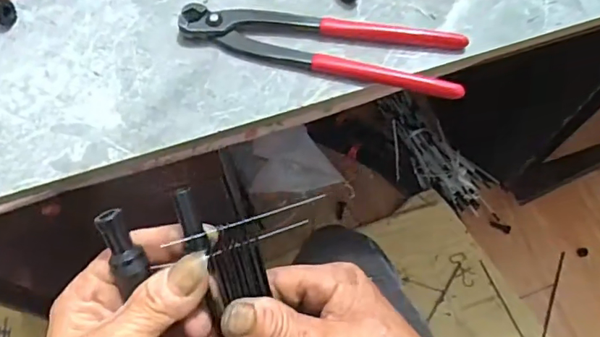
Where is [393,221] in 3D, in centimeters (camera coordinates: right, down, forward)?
(20.6, 11.7, 112.5)

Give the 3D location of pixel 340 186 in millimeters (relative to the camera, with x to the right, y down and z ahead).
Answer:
(91, 42, 1148)

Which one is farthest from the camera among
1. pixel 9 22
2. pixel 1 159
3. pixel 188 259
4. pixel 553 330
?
pixel 553 330

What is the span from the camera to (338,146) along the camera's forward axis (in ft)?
3.984

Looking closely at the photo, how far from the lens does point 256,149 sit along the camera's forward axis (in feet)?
3.574

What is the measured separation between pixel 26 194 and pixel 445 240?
92.2 centimetres

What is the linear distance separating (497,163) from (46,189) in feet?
3.072

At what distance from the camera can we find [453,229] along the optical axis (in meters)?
1.094

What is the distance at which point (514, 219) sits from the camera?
1.128 meters

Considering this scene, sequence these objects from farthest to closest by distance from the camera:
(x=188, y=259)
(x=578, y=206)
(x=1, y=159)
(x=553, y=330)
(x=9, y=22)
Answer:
(x=578, y=206) → (x=553, y=330) → (x=9, y=22) → (x=1, y=159) → (x=188, y=259)

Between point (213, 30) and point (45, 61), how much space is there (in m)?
0.126

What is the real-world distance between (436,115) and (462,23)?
82.1cm

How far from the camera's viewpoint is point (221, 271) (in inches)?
9.67

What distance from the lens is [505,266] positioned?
1.079m

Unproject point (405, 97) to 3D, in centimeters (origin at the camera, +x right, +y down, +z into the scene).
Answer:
(24.8, -16.6, 119.7)

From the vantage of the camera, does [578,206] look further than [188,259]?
Yes

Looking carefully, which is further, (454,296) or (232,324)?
(454,296)

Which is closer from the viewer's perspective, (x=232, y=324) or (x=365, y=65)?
(x=232, y=324)

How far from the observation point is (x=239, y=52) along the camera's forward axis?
0.358 metres

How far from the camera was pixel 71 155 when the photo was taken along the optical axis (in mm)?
325

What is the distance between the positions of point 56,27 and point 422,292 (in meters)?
0.897

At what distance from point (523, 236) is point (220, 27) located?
3.159ft

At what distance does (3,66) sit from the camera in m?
0.359
